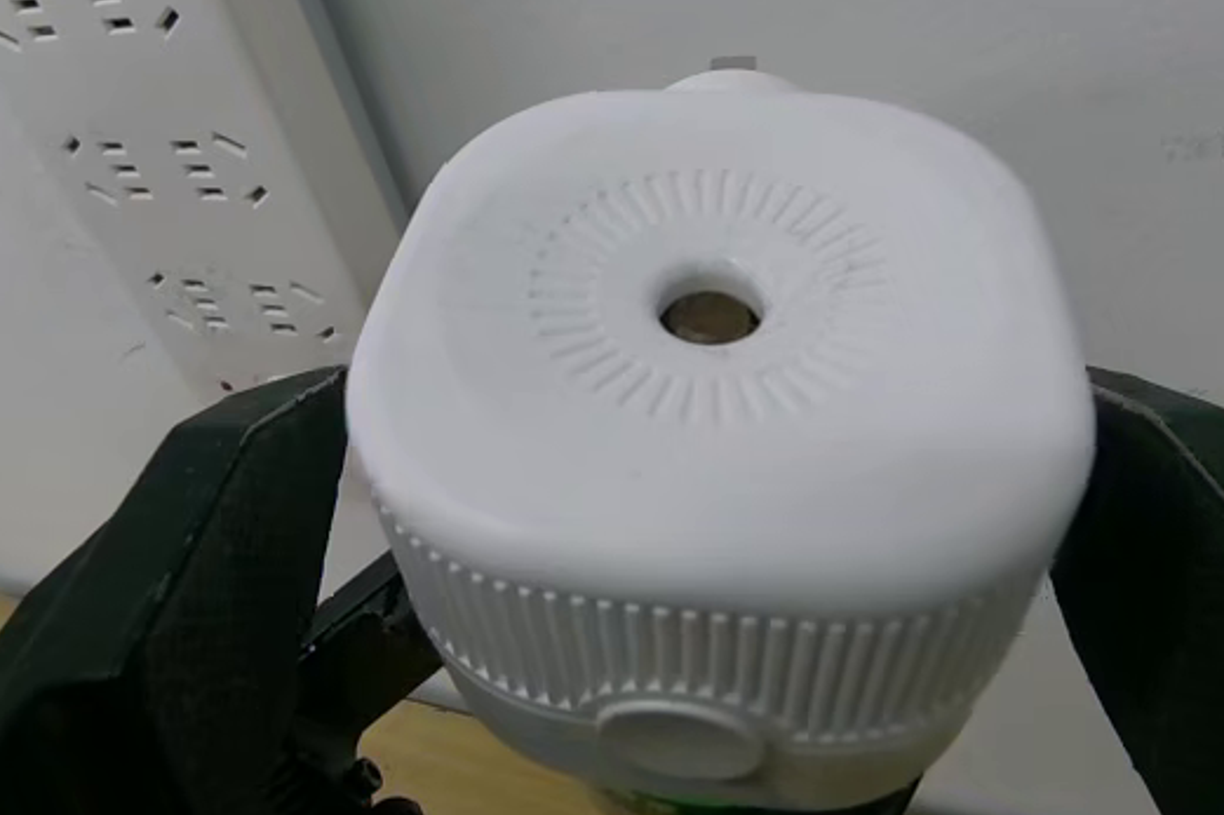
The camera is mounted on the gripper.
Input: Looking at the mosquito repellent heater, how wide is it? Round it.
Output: Approximately 5 cm.
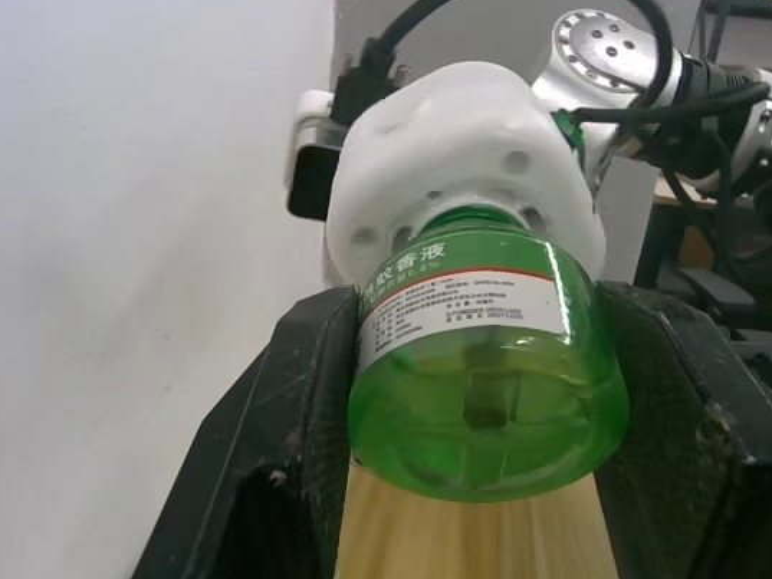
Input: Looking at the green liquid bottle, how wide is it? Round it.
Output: Approximately 4 cm.
